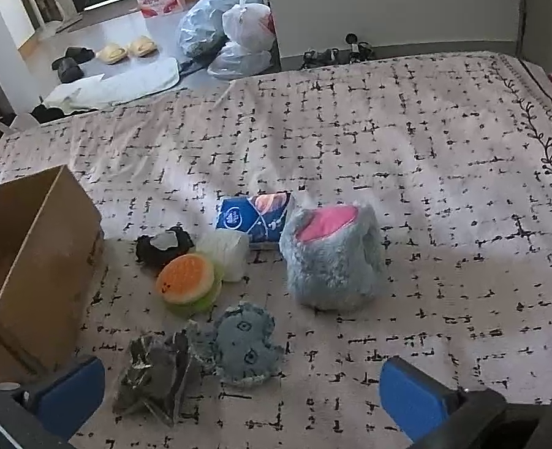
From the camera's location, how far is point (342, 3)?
1.466 m

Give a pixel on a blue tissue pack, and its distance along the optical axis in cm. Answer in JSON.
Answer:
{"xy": [257, 214], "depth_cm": 42.5}

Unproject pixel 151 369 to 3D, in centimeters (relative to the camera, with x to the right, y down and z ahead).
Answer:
(-8.9, 10.5, 31.1)

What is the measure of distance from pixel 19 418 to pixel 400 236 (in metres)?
0.381

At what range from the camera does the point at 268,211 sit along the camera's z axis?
0.422 meters

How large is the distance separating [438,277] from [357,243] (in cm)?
9.7

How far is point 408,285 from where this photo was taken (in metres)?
0.372

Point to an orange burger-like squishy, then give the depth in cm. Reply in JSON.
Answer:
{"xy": [188, 282], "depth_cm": 36.4}

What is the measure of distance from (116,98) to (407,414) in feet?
6.118

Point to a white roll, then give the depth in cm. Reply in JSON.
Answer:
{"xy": [230, 254], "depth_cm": 38.8}

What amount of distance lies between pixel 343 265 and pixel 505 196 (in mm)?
208

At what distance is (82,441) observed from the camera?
0.999ft

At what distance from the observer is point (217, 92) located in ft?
2.176

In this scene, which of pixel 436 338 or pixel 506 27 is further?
pixel 506 27

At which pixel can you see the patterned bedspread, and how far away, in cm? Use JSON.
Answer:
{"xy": [413, 141], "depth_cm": 50.0}

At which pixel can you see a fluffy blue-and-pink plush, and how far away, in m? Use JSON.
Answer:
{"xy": [334, 257], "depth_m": 0.325}

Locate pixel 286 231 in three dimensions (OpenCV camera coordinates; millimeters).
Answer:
(8, 5, 347)

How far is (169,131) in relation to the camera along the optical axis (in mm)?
620

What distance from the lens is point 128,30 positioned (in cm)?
241.0

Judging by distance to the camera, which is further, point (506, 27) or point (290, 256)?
point (506, 27)

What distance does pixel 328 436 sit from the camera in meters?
0.284

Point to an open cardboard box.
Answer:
[9, 270]

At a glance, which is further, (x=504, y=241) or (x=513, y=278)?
(x=504, y=241)
